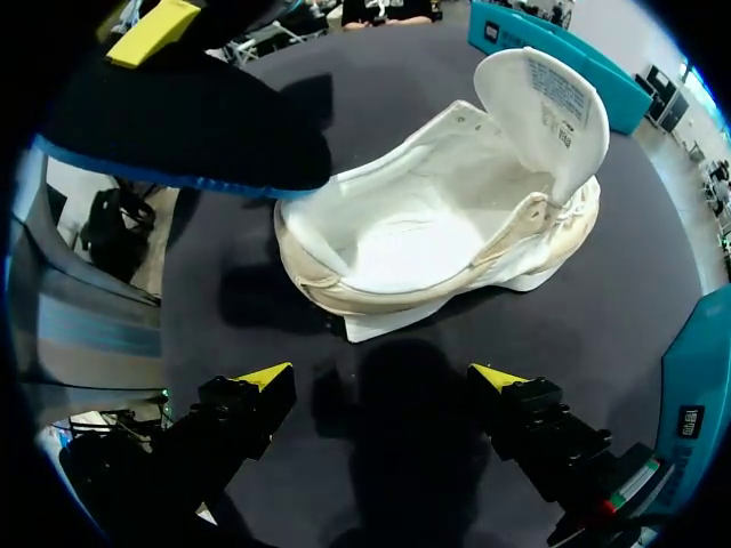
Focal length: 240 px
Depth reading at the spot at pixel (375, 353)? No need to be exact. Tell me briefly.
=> About 18 cm.
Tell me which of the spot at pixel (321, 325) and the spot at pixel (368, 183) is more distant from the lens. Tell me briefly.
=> The spot at pixel (321, 325) is further.
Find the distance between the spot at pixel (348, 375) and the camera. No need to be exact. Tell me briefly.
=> About 18 cm.
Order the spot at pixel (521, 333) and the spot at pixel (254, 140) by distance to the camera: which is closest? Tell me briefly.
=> The spot at pixel (254, 140) is closer to the camera.
